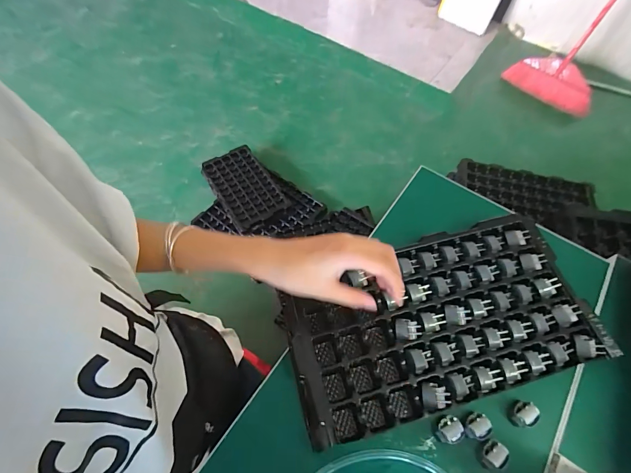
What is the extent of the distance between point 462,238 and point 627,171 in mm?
1926

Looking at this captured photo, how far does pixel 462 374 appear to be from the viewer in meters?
0.38

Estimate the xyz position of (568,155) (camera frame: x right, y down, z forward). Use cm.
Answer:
(134.1, -43.2, 180.8)

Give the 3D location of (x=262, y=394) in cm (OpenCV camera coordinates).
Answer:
(-6.7, 19.8, 42.8)

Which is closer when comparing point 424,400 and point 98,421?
point 98,421

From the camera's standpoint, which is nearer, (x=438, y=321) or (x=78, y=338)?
(x=78, y=338)

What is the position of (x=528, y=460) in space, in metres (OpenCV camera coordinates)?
(0.227, 0.239, 0.364)

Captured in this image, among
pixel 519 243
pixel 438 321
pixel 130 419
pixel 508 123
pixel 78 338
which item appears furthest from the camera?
pixel 508 123

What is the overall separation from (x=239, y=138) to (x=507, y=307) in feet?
4.83

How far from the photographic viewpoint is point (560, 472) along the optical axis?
0.35 m

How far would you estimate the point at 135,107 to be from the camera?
1733 mm

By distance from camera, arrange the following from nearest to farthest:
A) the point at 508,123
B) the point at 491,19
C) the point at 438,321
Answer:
the point at 438,321 < the point at 508,123 < the point at 491,19

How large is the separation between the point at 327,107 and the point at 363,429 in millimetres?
1581

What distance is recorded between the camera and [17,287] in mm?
193

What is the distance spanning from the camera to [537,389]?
1.269 feet

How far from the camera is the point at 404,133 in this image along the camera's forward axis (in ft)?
5.85

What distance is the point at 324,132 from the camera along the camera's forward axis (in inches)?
63.21

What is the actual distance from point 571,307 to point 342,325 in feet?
0.92

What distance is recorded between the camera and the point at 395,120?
1794 millimetres

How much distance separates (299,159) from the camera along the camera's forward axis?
1.53 meters

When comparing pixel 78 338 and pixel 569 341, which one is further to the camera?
pixel 569 341

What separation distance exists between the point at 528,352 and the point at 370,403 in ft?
0.63

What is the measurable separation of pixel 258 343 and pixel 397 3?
7.406 feet
